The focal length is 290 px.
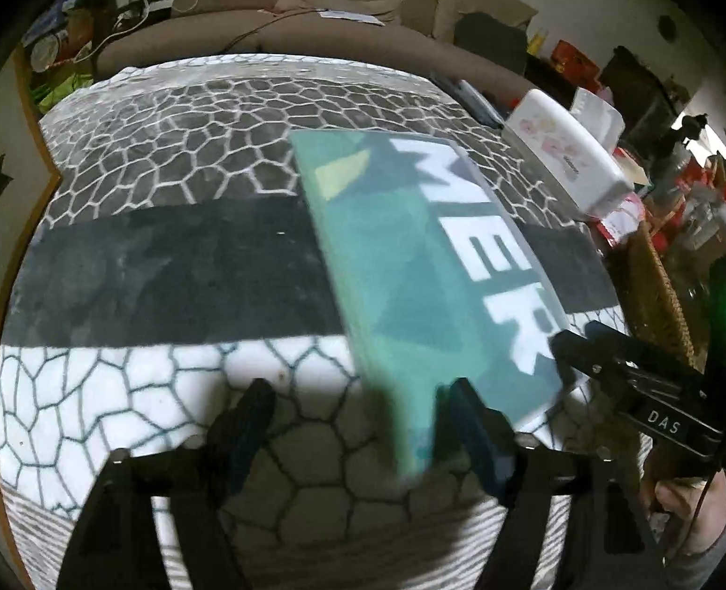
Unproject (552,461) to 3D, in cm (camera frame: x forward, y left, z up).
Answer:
(6.3, -5.8, -5.0)

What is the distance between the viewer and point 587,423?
0.146m

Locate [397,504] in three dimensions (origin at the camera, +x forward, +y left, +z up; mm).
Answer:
(102, -15, -91)

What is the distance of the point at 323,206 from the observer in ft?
0.557

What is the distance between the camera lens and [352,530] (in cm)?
9.3

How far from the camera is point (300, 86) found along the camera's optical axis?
0.860 feet

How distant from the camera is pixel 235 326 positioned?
0.124 metres

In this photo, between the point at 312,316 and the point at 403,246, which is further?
the point at 403,246

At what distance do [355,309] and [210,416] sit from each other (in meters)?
0.084

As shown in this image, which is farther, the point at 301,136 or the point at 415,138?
the point at 415,138

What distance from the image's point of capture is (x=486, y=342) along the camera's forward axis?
0.148m

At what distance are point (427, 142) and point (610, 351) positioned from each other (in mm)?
226

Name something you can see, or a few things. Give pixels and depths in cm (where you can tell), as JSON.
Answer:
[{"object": "patterned blanket", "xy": [175, 158], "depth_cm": 16.7}, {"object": "white tissue box", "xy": [569, 148], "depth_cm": 23.3}, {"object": "green book", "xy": [410, 275], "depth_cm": 15.8}, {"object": "wicker basket", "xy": [654, 284]}]

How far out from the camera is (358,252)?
0.157 meters

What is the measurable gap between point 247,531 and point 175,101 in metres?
0.362

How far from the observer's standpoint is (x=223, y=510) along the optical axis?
0.275 feet

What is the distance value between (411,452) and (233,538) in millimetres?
88

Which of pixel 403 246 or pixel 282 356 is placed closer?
pixel 282 356
